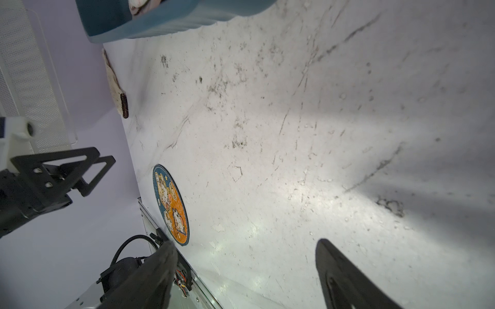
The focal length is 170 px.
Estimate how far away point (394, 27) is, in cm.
8.4
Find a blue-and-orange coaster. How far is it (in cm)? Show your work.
Pixel: (169, 198)
Endpoints: (159, 164), (183, 245)
Apparent size = sqrt((183 - 159)^2 + (245 - 164)^2) = 84 px
Physical size: about 18.1 cm
Depth = focal length * physical size / apparent size = 170 * 18.1 / 84 = 36.6 cm
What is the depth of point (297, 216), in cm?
15.2
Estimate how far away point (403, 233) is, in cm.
10.0
